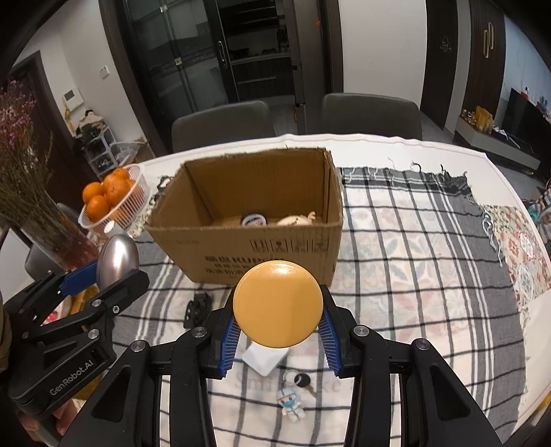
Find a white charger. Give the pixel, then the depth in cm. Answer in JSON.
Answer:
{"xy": [263, 358], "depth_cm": 24.2}

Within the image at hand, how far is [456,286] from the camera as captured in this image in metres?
0.267

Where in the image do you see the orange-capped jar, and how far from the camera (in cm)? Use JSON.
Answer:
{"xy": [277, 303], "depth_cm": 8.6}

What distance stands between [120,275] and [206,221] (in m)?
0.281

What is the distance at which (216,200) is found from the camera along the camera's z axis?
372 millimetres

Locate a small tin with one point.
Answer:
(253,220)

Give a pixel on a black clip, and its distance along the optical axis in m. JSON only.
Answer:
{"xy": [197, 308], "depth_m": 0.286}

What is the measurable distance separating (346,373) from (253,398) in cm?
24.4

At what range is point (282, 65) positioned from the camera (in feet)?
7.669

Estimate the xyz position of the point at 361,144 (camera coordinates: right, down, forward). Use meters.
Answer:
(0.238, -0.267, 0.538)

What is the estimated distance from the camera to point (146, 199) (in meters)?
0.513

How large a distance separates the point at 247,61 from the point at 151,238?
123.52 inches

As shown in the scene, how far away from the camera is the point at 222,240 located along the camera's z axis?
8.76 inches

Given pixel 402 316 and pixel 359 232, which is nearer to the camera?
pixel 402 316

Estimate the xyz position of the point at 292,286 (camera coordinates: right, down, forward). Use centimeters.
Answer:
(0.6, 2.1, 8.8)

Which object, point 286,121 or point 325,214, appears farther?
point 286,121

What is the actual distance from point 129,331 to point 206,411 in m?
0.383

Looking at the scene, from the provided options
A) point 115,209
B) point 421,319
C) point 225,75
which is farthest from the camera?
point 225,75

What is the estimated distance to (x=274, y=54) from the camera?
7.166 feet

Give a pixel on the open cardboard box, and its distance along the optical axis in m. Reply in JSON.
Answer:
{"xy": [255, 248], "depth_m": 0.228}

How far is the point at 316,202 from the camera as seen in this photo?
1.180 feet

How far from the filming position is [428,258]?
1.015ft
